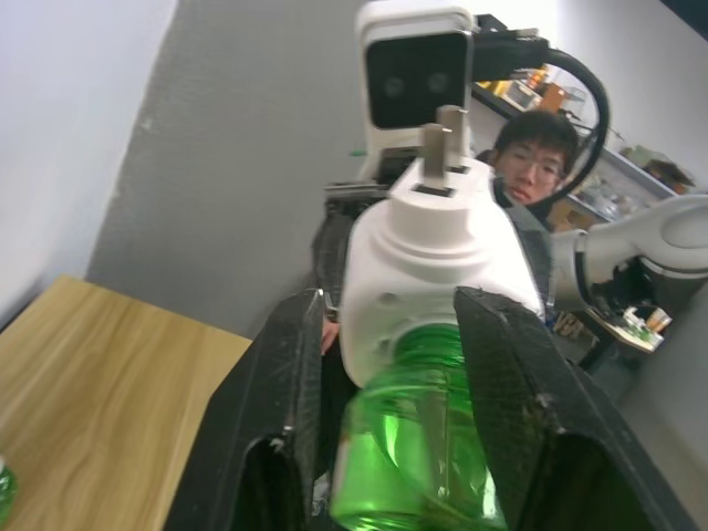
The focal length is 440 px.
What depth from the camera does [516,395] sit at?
0.07 meters

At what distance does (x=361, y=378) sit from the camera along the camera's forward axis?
0.12m

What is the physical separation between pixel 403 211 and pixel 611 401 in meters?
0.06

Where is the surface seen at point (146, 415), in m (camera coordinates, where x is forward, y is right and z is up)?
(0.425, -0.202, -0.147)

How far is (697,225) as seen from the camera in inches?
10.79

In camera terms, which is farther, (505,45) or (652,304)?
(652,304)

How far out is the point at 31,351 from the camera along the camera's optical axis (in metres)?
0.42

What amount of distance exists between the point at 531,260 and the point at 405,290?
1.88 inches

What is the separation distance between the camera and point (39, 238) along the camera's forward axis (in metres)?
0.45

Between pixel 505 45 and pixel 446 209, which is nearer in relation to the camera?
pixel 446 209

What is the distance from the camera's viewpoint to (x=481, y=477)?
0.268ft

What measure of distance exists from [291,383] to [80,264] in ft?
2.41

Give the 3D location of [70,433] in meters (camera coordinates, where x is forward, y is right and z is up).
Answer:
(0.373, -0.243, -0.145)

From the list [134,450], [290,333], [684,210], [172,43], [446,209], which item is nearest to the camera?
[290,333]

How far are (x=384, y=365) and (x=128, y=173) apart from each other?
691 millimetres

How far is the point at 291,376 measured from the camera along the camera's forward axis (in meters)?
0.07

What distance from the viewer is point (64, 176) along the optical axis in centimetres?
45.4

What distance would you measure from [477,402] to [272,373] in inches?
1.48

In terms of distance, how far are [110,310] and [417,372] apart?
527 millimetres

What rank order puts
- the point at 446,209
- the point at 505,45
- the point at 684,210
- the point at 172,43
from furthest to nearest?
the point at 172,43 → the point at 684,210 → the point at 505,45 → the point at 446,209

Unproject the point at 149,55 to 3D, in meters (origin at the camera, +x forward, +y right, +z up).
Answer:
(0.594, -0.278, 0.287)

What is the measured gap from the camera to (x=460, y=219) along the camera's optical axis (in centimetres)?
9.9

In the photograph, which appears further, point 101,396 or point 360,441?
point 101,396
